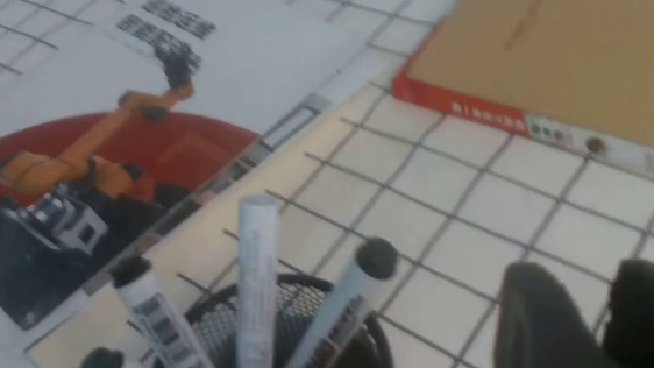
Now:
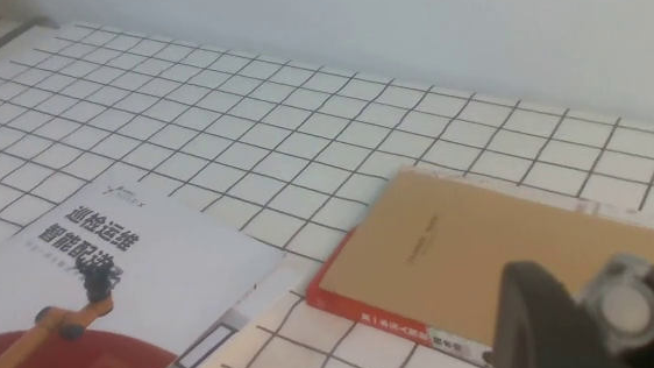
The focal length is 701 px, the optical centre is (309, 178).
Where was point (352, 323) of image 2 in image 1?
[440, 115]
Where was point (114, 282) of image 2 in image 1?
[194, 69]
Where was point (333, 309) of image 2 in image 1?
[420, 98]
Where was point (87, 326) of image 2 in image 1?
[169, 108]
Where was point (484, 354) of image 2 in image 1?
[588, 141]
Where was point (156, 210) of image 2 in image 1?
[233, 0]
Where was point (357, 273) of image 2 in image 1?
[448, 60]
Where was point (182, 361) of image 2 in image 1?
[265, 140]
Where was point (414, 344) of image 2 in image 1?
[509, 134]
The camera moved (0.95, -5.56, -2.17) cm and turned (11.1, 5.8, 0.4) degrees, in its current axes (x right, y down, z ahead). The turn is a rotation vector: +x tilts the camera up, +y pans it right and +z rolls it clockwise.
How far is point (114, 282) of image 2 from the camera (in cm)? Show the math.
In image 1: (194, 69)
Lens distortion: small
With the camera's turn undone = (194, 69) rotated by (-11.1, -5.8, -0.4) degrees = (121, 206)
Shift in y = 206 - 282 = -76 px
Pixels from centre = 206 - 178 = 28 px
Depth = (focal length * move down - pixels from centre * move ahead) / shift = (701 * (-5.56) - 28 * (-2.17)) / (-76) = (-3897.56 - (-60.76)) / (-76) = -3836.8 / (-76) = 50.5 cm
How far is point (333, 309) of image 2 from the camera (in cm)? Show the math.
In image 1: (420, 98)
Lens distortion: small
With the camera's turn undone = (420, 98) rotated by (-11.1, -5.8, -0.4) degrees = (348, 234)
Shift in y = 234 - 309 = -75 px
Pixels from centre = 234 - 178 = 56 px
Depth = (focal length * move down - pixels from centre * move ahead) / shift = (701 * (-5.56) - 56 * (-2.17)) / (-75) = (-3897.56 - (-121.52)) / (-75) = -3776.04 / (-75) = 50.3 cm
